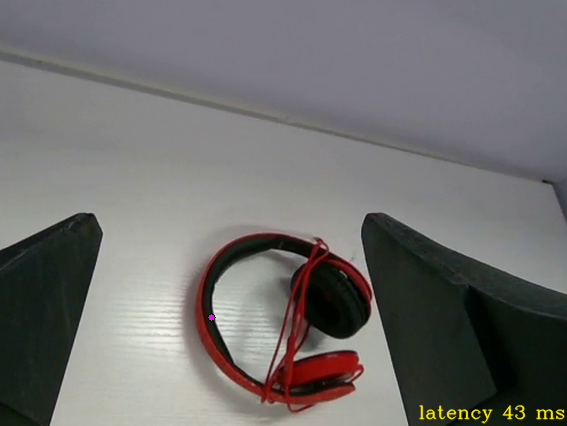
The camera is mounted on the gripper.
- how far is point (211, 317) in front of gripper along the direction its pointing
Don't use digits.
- Eighty-eight millimetres.
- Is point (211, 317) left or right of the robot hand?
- Left.
